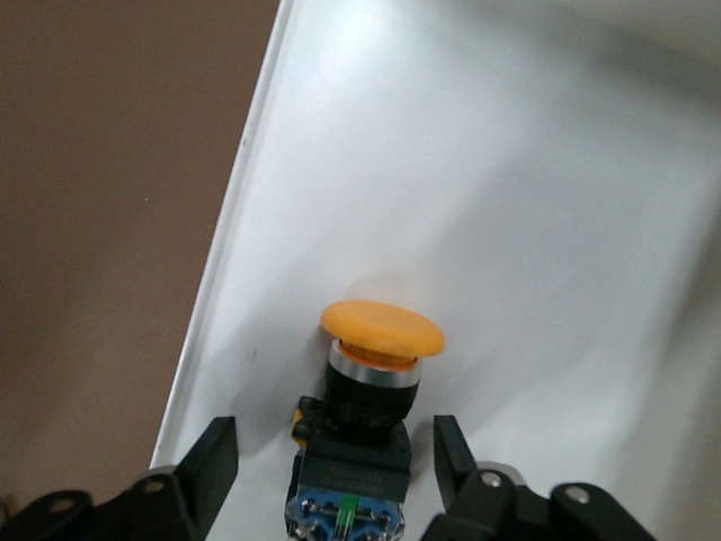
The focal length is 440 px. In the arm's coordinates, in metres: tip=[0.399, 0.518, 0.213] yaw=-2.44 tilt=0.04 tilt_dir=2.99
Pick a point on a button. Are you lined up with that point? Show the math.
Button: pixel (365, 424)
Spot straight below the gripper: (334, 431)
Offset right in the picture ≈ 0.010 m
Offset up in the picture ≈ 0.020 m
Picture right, in the arm's axes = (cos(yaw), sin(yaw)) = (cos(-2.44), sin(-2.44)) = (-0.764, -0.645)
Picture up, in the arm's axes = (-sin(yaw), cos(yaw)) = (0.645, -0.764)
Move = offset right · picture right + offset up · picture up = 0.010 · (-0.764, -0.645) + 0.020 · (0.645, -0.764) = (0.005, -0.022) m
Goal = tip + move = (0.399, 0.518) + (0.005, -0.022) = (0.404, 0.496) m
Distance to move = √(0.005² + (-0.022)²) = 0.023 m
Lined up (within 0.02 m)? 0.023 ≥ 0.02, so no
